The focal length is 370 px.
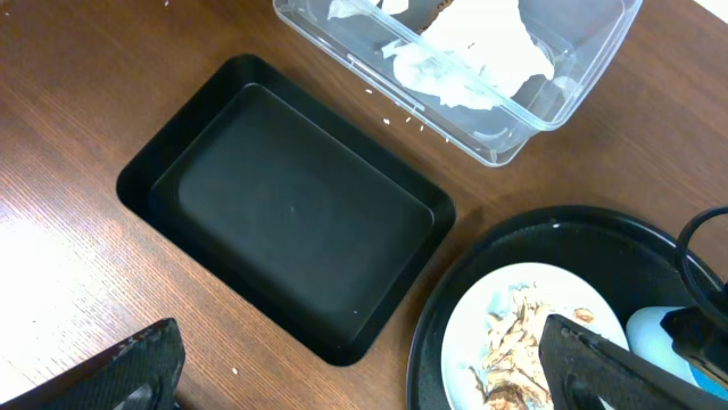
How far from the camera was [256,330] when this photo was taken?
34.8 cm

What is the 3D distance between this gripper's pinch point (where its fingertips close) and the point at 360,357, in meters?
0.255

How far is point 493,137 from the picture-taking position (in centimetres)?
40.0

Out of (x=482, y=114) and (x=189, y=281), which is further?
(x=482, y=114)

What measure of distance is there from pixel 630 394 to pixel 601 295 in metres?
0.382

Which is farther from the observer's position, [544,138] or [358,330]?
[544,138]

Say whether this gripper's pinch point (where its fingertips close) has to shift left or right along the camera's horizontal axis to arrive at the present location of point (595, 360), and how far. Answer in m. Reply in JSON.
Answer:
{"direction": "right", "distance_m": 0.047}

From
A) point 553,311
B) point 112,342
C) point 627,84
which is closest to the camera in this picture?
point 112,342

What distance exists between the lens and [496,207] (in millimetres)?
396

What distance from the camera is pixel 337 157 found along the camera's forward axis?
39.0 cm

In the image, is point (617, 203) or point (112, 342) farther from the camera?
point (617, 203)

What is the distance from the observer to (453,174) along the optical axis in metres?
0.400

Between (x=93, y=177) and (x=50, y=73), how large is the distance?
5.03 inches

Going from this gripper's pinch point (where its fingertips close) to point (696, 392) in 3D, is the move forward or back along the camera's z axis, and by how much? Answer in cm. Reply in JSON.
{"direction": "back", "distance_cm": 3.7}

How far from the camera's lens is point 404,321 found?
0.362 meters

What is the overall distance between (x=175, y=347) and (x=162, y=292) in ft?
0.973

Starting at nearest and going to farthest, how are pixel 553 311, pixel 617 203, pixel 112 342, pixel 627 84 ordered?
pixel 112 342
pixel 553 311
pixel 617 203
pixel 627 84

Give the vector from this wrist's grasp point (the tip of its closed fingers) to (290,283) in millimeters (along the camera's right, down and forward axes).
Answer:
(-72, 41, 264)

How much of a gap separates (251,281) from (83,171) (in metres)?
0.204

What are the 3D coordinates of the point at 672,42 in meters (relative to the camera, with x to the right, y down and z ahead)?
(0.391, -0.207, 0.465)

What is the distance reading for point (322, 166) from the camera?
15.22 inches

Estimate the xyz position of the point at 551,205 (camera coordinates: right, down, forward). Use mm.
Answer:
(204, 0, 403)

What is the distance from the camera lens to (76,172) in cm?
36.5

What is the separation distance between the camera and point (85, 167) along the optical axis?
36.7cm

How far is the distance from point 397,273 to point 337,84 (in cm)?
21.6

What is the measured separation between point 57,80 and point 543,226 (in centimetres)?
53.5

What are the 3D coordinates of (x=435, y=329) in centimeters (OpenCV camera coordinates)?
(6.7, 11.9, 35.3)
